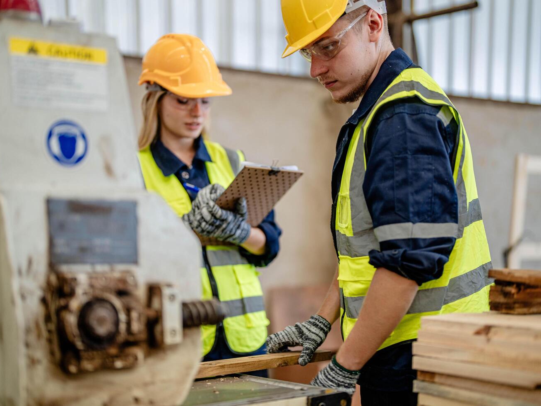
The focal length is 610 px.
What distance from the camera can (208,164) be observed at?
2167 mm

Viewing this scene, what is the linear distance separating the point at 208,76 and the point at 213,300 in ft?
4.21

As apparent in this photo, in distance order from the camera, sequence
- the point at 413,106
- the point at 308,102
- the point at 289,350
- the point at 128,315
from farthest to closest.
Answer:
the point at 308,102, the point at 289,350, the point at 413,106, the point at 128,315

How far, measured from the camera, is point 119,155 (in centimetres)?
98

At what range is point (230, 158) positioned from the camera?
2250 mm

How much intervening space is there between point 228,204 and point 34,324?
115 centimetres

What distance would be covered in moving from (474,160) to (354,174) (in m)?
3.41

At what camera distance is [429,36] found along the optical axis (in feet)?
14.4

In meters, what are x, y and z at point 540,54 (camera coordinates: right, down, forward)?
(2.17, -1.19, 4.91)

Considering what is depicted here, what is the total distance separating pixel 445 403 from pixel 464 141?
577 mm

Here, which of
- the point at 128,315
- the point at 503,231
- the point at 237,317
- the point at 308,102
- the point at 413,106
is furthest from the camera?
the point at 503,231

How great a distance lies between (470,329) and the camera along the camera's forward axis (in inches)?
40.8

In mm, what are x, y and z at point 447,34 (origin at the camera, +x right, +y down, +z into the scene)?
(1293, -1235, 4457)

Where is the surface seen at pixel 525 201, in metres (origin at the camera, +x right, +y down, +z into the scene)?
(1.96, -0.01, 4.69)

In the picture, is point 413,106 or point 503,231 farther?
point 503,231

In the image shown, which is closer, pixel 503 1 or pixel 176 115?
pixel 176 115

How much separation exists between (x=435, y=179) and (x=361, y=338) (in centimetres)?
36

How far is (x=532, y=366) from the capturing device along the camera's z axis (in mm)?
942

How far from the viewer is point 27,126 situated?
0.92m

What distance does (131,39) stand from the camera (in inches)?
130

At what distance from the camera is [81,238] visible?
2.96ft

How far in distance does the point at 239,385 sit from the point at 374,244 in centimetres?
42

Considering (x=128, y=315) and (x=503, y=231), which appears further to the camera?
(x=503, y=231)
